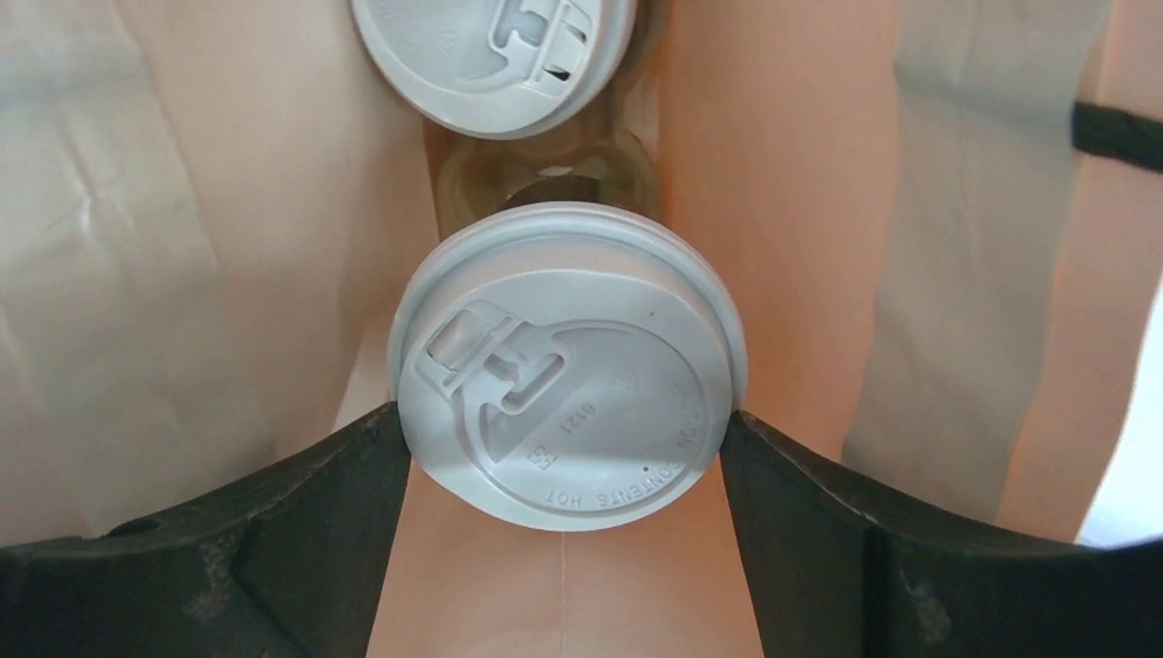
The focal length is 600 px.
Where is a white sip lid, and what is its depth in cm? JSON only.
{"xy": [567, 350], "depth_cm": 13.1}
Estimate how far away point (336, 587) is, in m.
0.10
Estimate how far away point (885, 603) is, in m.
0.07
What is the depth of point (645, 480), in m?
0.15
